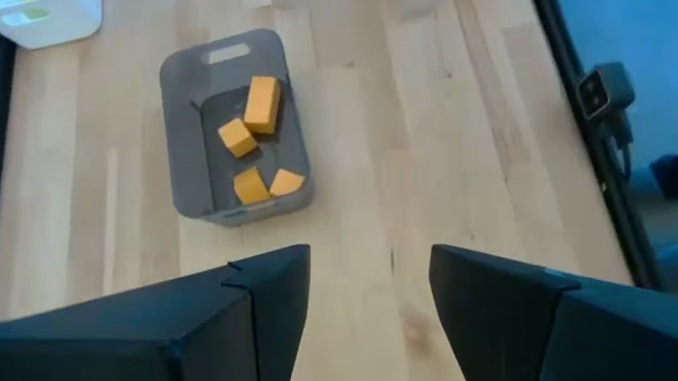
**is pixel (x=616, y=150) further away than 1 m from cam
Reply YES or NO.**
NO

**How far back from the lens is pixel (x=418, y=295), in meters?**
Approximately 0.424 m.

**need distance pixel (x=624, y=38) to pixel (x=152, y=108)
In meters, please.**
Around 1.608 m.

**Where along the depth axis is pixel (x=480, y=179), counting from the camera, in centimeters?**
Maybe 45.8 cm.

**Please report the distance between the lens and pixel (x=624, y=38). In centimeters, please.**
143.5 cm.

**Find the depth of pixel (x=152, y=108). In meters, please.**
The camera is 0.531 m from pixel (x=152, y=108).

